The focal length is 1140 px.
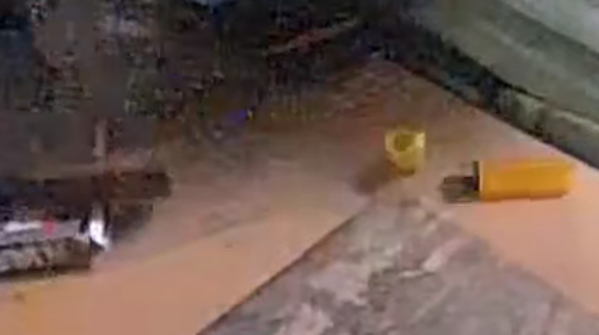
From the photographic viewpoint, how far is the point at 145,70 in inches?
32.86

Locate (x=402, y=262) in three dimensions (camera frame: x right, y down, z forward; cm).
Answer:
(6.2, 5.7, 67.9)

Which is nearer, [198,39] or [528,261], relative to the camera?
[528,261]

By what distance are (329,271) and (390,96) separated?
207mm

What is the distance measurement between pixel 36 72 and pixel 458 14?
32.3 centimetres

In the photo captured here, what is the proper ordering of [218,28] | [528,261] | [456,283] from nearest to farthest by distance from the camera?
1. [456,283]
2. [528,261]
3. [218,28]

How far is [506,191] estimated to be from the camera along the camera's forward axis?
2.516ft

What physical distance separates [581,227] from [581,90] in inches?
5.69

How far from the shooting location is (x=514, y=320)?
25.12 inches

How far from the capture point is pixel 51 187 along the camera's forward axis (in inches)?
31.82

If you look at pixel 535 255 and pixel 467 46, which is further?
pixel 467 46

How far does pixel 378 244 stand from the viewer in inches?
27.17

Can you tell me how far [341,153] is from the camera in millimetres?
796

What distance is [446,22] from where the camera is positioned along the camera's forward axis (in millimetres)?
872

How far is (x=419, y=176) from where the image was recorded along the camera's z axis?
2.549 feet

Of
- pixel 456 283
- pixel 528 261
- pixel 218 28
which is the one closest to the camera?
pixel 456 283

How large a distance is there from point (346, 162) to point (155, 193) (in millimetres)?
133

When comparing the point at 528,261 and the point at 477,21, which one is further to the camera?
the point at 477,21

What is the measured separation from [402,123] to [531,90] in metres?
0.11

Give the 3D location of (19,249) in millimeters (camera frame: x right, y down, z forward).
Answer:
(-186, 54, 774)

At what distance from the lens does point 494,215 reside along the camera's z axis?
0.76 meters

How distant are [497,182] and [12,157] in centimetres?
34.8

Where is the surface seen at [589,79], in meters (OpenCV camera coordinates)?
(0.218, -0.067, 0.845)
